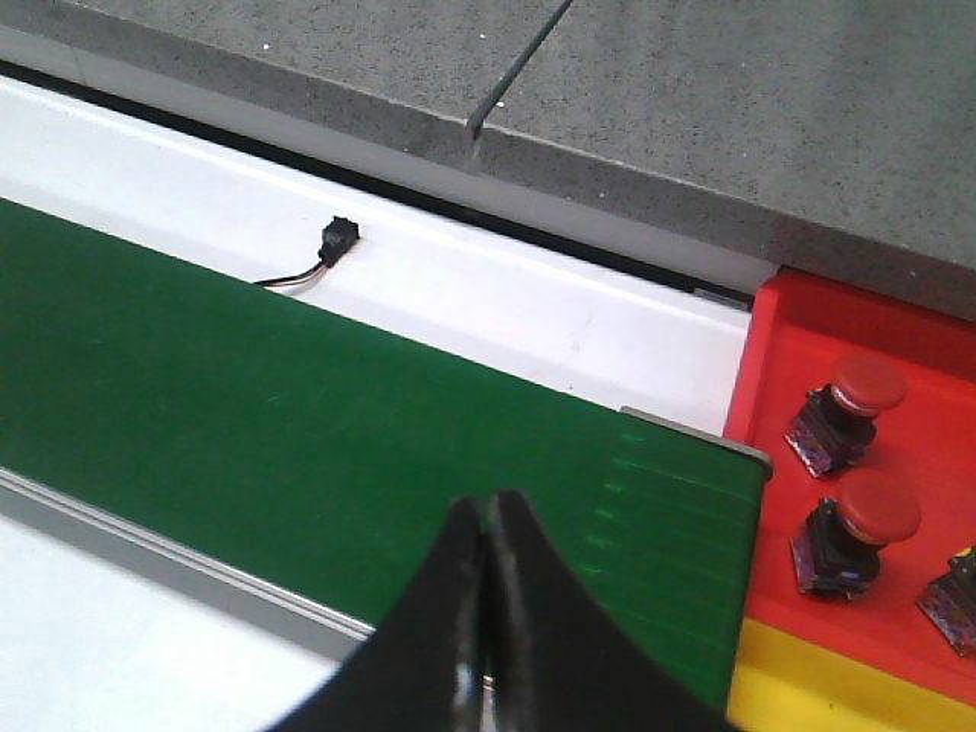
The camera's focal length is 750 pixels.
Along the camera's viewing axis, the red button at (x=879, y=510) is 347 millimetres out.
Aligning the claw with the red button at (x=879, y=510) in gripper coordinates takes 177 millimetres right and 120 millimetres down.
